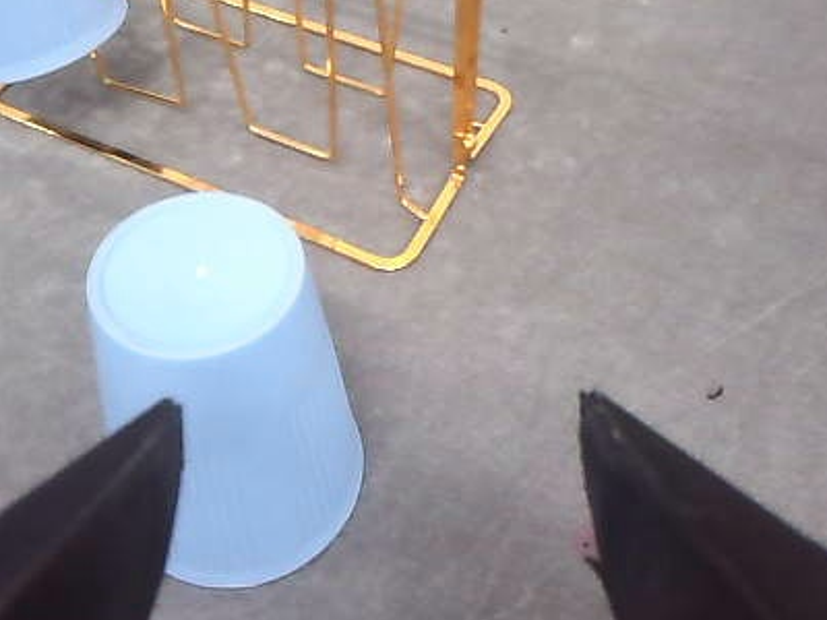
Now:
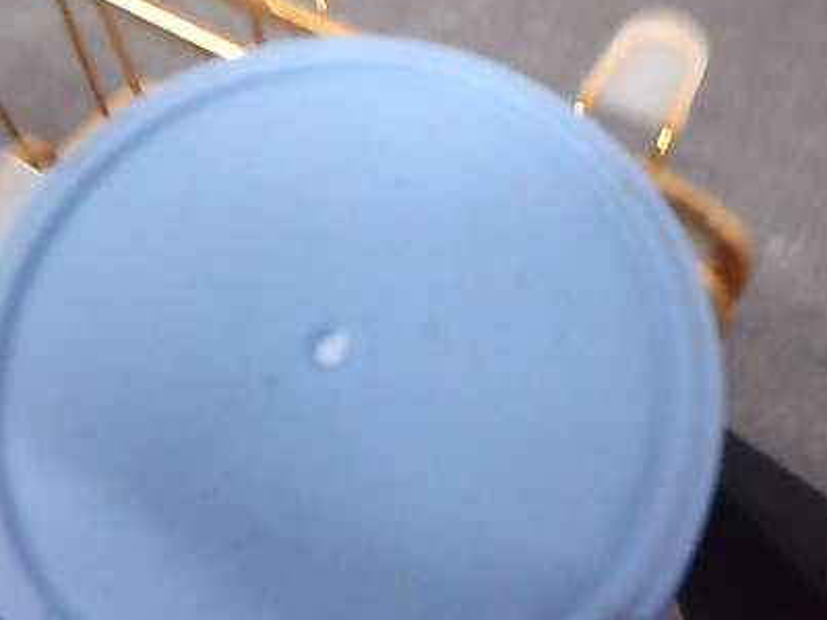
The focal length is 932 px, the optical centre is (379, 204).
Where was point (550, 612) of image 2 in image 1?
moved
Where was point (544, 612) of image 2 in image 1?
moved
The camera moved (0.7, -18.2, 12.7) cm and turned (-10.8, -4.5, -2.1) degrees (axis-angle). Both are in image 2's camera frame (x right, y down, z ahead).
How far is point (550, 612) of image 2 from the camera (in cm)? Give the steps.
Match in image 1: it moved, so can't triangulate
Depth by eye ≈ 6.1 cm
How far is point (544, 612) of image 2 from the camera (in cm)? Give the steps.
Match in image 1: it moved, so can't triangulate
Depth by eye ≈ 6.1 cm
